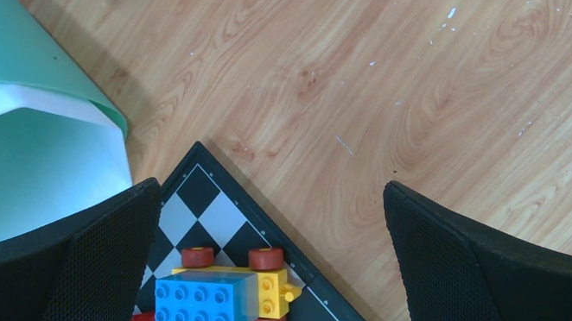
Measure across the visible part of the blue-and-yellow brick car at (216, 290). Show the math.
Real span: about 10.5 cm
Endpoints: (155, 290), (301, 292)
Span in the image = sqrt((301 - 155)^2 + (292 - 290)^2) = 146 px
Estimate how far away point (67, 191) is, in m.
0.426
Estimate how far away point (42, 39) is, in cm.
39.9
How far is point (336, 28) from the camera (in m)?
0.324
